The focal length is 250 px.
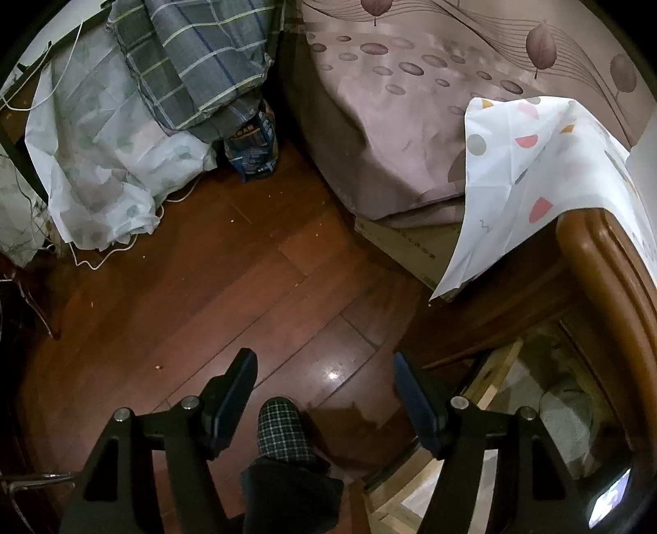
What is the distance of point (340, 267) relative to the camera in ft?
1.989

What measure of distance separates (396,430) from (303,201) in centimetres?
63.6

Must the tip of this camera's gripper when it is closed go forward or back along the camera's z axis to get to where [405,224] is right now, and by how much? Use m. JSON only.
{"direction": "forward", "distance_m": 0.307}

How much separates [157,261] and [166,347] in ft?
0.897

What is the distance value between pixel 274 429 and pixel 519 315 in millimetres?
422

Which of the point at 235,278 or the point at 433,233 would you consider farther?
the point at 235,278

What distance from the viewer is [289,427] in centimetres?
40.0

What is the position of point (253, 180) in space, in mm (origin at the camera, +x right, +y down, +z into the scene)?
(-235, -328, 748)

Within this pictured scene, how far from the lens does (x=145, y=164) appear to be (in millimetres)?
553

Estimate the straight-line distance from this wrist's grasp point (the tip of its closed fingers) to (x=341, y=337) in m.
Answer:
0.418

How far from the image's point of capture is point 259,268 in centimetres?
61.4

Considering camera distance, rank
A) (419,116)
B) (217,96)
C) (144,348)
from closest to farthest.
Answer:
(419,116)
(217,96)
(144,348)

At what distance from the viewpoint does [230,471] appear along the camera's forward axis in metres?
0.422

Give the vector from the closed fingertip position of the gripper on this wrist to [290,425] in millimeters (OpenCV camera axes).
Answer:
(-64, 225, 274)

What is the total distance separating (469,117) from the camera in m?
0.264

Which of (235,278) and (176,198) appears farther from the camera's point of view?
(176,198)

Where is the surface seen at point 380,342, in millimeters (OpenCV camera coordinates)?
(118, 131, 530)

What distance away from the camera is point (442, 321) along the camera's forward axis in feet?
1.763

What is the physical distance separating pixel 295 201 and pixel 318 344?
41.1cm

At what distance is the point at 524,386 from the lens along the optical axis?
0.220 metres

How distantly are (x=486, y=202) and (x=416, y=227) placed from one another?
0.605 feet

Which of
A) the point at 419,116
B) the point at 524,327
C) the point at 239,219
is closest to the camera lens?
the point at 524,327

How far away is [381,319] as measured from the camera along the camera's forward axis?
55.0cm

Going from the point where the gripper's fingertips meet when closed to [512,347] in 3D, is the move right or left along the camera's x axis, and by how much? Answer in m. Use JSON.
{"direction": "right", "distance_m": 0.173}

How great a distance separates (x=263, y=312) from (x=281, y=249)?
17.2cm

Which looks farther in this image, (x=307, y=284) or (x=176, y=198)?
(x=176, y=198)

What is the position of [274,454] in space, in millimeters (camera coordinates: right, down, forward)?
(-92, 306, 366)
